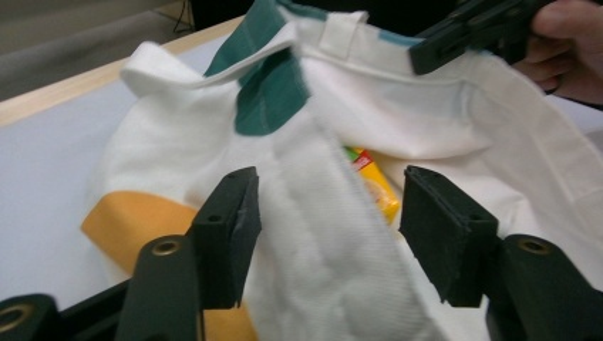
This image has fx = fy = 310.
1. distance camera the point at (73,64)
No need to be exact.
Close to 152 cm.
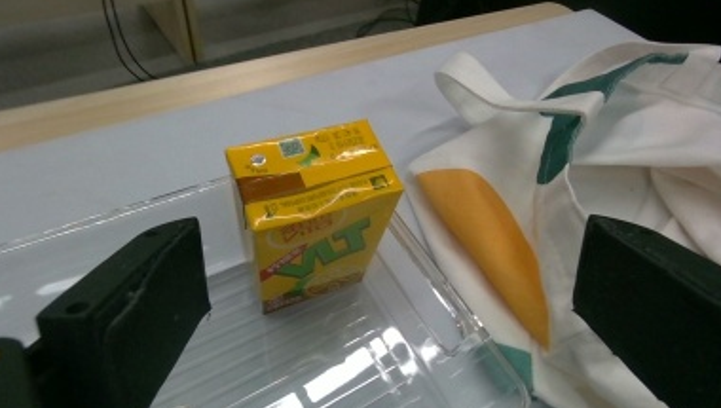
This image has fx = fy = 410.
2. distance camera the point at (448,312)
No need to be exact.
Close to 27 cm.
